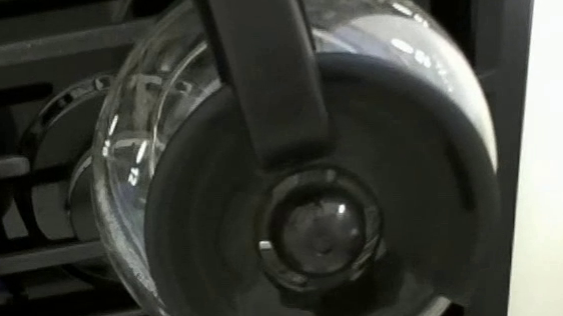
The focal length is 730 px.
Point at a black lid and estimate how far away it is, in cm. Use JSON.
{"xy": [409, 155], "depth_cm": 21.5}
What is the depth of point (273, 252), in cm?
22.6
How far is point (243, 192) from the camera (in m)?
0.219
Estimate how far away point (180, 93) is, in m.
0.235
